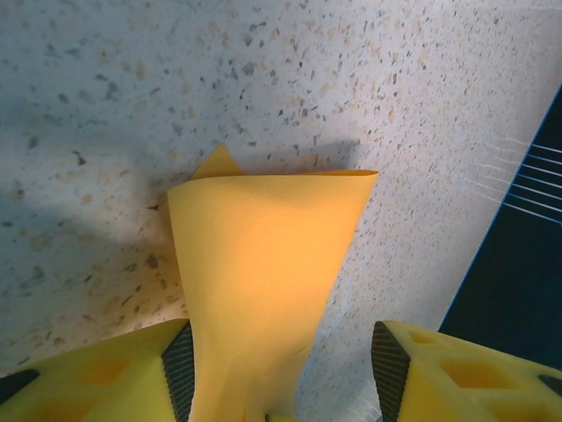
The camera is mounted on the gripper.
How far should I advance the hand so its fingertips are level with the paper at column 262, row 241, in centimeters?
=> Approx. 3 centimeters.
